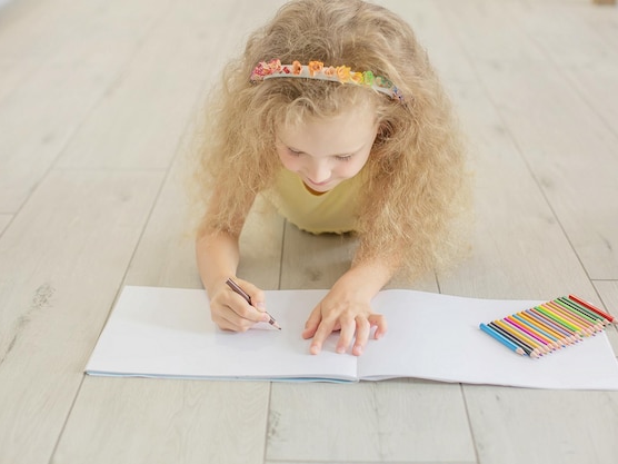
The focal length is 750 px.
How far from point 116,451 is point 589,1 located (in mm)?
2663

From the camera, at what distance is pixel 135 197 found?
162cm

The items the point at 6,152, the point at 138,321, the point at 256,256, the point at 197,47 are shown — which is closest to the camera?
the point at 138,321

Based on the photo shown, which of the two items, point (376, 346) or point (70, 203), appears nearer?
point (376, 346)

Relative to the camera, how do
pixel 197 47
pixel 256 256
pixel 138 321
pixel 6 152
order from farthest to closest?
pixel 197 47, pixel 6 152, pixel 256 256, pixel 138 321

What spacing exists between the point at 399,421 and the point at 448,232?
17.2 inches

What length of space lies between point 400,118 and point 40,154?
3.39 feet

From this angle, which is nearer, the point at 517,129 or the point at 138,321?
the point at 138,321

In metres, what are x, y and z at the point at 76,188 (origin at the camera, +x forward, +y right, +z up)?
(1.66, -0.52, 0.10)

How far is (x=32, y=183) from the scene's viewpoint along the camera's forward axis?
5.52ft

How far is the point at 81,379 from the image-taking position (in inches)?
43.3

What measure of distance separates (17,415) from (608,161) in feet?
4.47

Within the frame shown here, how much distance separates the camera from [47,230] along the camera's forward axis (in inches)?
58.9

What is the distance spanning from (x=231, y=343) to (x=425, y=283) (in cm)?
38

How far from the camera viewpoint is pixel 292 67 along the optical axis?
1063 millimetres

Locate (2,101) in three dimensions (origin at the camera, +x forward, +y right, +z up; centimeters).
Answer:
(213, -87, 37)

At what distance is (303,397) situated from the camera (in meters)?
1.06

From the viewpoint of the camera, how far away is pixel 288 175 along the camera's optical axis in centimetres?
133

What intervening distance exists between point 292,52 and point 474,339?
20.0 inches

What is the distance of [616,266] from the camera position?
1.35 metres

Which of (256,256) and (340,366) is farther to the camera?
(256,256)

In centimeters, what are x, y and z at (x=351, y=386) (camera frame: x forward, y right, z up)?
(107, 6, -22)

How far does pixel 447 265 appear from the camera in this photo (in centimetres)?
135
